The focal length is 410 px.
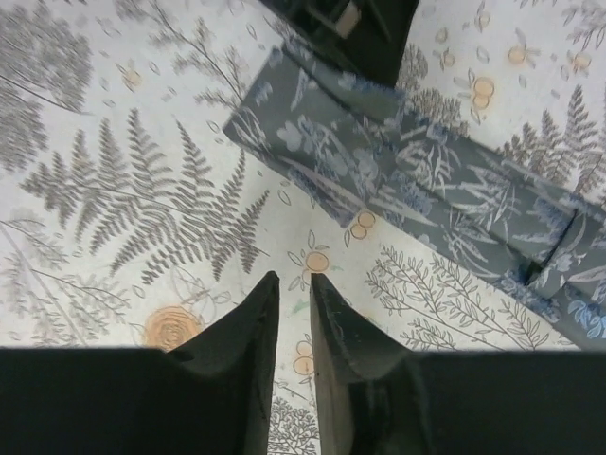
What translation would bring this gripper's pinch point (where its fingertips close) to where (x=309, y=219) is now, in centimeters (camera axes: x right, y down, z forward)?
(0.6, -2.5, 8.7)

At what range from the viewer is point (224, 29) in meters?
0.24

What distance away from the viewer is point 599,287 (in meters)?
0.20

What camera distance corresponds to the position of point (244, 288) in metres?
0.24

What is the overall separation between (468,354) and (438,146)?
19.5 centimetres

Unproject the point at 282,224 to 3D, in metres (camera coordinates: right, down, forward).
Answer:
(-0.012, -0.002, 0.238)

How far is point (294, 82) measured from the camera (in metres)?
0.18

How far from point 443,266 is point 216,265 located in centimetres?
13.1

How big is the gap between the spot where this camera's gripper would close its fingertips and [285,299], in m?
0.09

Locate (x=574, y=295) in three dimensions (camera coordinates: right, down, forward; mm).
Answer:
(140, 35, 210)

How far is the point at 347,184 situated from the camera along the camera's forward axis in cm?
18.4

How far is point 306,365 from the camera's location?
0.24 metres

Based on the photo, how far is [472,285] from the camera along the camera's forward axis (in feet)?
0.75

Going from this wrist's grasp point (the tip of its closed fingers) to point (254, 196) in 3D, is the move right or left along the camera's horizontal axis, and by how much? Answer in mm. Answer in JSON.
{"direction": "left", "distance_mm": 26}

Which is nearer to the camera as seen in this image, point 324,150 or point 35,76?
point 324,150

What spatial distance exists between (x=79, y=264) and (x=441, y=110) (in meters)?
0.23

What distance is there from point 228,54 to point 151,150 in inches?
2.88

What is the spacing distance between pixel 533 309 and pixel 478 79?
0.13 metres

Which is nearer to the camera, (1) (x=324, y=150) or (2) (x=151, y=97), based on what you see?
(1) (x=324, y=150)

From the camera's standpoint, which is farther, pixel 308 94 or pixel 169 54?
pixel 169 54

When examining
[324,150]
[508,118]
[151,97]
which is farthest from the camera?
[151,97]

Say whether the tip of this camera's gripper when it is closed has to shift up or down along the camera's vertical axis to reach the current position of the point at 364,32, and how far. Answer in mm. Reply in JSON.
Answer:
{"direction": "up", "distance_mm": 102}

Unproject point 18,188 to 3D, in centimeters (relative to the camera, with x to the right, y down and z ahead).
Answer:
(-18.0, -2.5, 25.5)

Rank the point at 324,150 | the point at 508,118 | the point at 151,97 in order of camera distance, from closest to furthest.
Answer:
the point at 324,150 < the point at 508,118 < the point at 151,97

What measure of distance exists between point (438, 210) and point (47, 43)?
0.26 meters

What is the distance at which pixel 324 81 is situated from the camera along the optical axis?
0.597 feet

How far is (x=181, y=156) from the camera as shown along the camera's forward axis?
0.24 m
